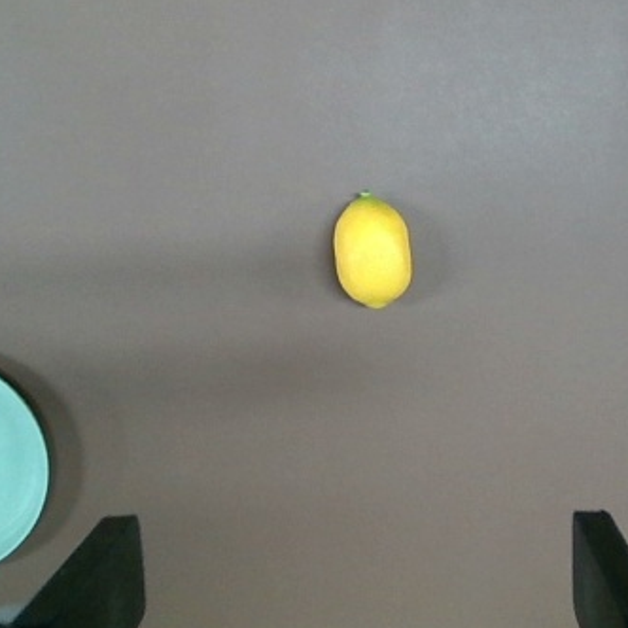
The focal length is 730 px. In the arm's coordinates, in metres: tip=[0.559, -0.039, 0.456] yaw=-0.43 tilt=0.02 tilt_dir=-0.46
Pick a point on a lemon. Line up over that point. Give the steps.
Lemon: pixel (371, 229)
Where the gripper would land: (376, 273)
Offset right in the image ~ -0.003 m
Offset up in the image ~ 0.034 m
Image right, in the arm's axes = (cos(yaw), sin(yaw)) = (cos(-0.43), sin(-0.43)) = (0.909, -0.417)
Image up, in the arm's axes = (-sin(yaw), cos(yaw)) = (0.417, 0.909)
Move = offset right * image right + offset up * image up = -0.003 * (0.909, -0.417) + 0.034 * (0.417, 0.909) = (0.011, 0.032) m
New position = tip + move = (0.559, -0.039) + (0.011, 0.032) = (0.570, -0.007) m
Distance to move = sqrt(0.011**2 + 0.032**2) = 0.034 m
Lined up to begin with (within 0.02 m)? 0.034 >= 0.02, so no
